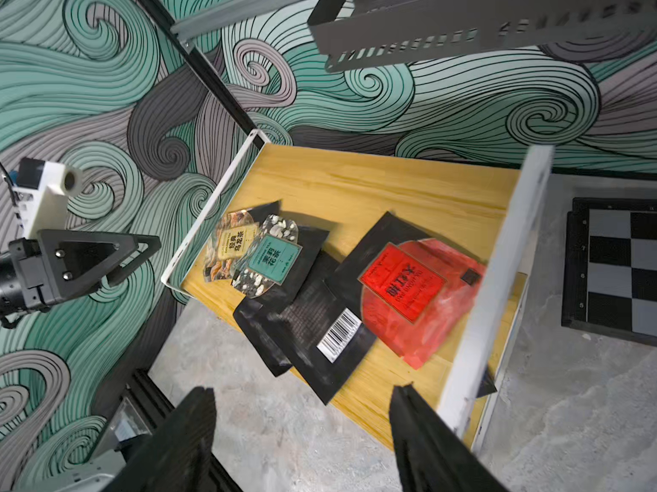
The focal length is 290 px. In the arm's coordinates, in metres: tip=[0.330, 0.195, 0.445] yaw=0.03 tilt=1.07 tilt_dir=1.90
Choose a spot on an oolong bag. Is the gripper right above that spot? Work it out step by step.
Oolong bag: at (236, 227)
Where the gripper would land: (384, 409)
Error right in the picture ≈ -0.136 m
Error up in the picture ≈ 0.164 m
Picture right, in the arm's axes = (cos(yaw), sin(yaw)) = (cos(0.03), sin(0.03)) = (1.000, 0.030)
Picture up, in the arm's axes = (-sin(yaw), cos(yaw)) = (-0.030, 1.000)
Move = error right × picture right + error up × picture up = -0.136 × (1.000, 0.030) + 0.164 × (-0.030, 1.000) = (-0.141, 0.160) m
Goal = tip + move = (0.330, 0.195) + (-0.141, 0.160) = (0.189, 0.355) m
Length of the move = √((-0.141)² + 0.160²) = 0.213 m
Lined up (within 0.02 m)? 0.213 ≥ 0.02, so no
